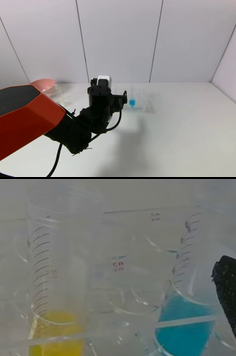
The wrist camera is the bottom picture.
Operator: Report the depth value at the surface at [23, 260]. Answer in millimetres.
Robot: 300
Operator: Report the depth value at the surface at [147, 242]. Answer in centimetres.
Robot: 35
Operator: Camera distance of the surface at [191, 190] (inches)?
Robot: 16
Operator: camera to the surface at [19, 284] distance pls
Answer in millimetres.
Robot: 283
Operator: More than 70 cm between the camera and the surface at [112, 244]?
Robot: No.
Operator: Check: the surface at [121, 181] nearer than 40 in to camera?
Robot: Yes.
